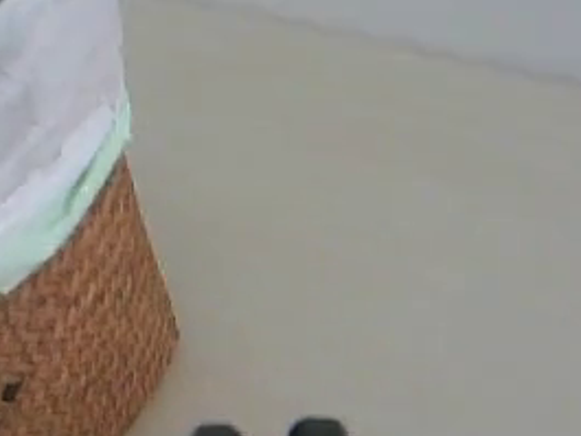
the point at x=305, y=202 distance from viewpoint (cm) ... 64.0
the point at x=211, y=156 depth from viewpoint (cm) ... 68.1
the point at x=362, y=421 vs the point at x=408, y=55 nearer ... point at x=362, y=421
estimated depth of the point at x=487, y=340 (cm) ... 54.9
